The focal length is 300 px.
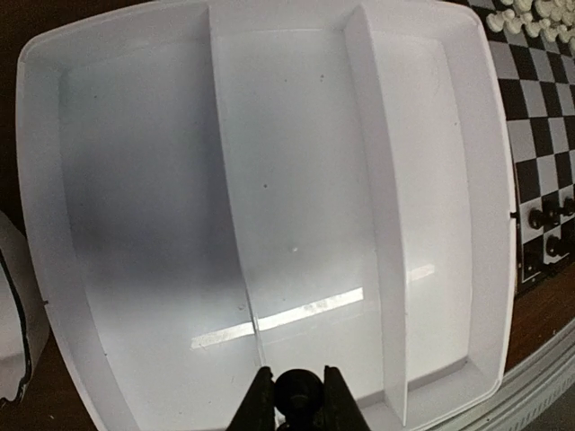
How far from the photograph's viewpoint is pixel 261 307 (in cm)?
16.9

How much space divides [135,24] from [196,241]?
126mm

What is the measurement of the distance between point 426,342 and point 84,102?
27.4 centimetres

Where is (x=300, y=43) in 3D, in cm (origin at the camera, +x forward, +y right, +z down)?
(15.7, 0.3, -10.7)

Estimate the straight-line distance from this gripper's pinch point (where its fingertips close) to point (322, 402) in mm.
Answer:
12

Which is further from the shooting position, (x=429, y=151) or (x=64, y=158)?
(x=429, y=151)

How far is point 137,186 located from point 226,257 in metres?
0.063

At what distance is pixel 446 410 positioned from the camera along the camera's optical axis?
16.5cm

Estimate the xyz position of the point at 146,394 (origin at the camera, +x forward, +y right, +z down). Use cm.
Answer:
(16.0, -9.7, 11.1)

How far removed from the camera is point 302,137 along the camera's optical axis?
0.537 ft

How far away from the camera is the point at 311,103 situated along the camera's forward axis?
0.533ft

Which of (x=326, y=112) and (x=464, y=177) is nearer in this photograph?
(x=326, y=112)

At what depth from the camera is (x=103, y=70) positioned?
137 mm

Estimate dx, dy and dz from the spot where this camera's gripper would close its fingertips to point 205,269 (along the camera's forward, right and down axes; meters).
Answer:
(0.068, -0.051, -0.028)

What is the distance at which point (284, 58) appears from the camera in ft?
0.514

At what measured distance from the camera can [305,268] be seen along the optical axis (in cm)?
17.1

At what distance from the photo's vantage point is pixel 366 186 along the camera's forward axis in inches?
6.83

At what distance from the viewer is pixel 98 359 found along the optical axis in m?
0.142

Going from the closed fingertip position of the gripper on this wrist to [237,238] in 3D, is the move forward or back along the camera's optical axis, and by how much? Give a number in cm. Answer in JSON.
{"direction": "forward", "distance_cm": 6.9}

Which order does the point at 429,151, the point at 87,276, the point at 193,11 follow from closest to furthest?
1. the point at 193,11
2. the point at 87,276
3. the point at 429,151

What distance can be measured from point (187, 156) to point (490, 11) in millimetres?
255

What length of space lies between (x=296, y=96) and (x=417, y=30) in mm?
101

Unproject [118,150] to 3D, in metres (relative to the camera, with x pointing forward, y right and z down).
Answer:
(0.145, -0.098, -0.041)

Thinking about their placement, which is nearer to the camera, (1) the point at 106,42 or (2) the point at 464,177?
(1) the point at 106,42

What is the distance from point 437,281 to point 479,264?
35mm

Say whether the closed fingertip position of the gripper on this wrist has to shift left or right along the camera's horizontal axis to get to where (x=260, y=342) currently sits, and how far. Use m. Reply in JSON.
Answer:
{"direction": "left", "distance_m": 0.022}

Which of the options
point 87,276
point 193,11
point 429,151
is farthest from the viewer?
point 429,151
